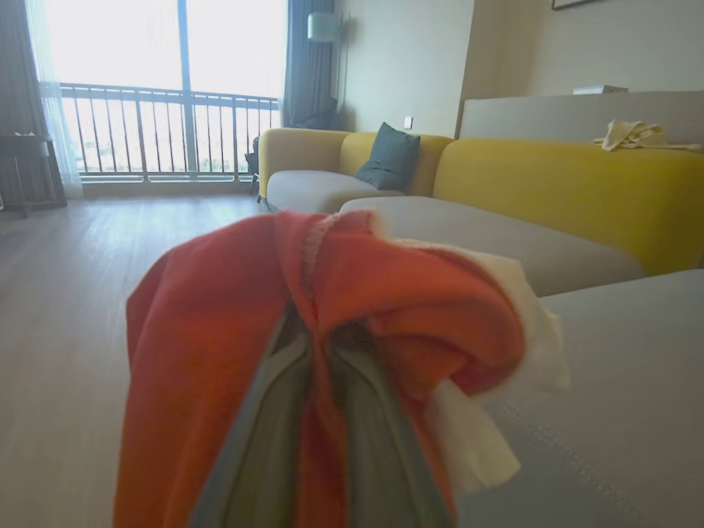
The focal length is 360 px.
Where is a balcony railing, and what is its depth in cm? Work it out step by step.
Position in the image: (152, 134)
Edge pixels: (170, 90), (170, 180)
Span in pixels = 180 - 90 = 90 px
True span ≈ 78.7 cm
Depth = focal length · true span / span in pixels = 360 · 78.7 / 90 = 314.8 cm
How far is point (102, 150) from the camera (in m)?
3.062
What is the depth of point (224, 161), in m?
3.542
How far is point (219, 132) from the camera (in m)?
3.448
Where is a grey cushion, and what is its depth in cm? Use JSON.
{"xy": [568, 264], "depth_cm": 96.7}
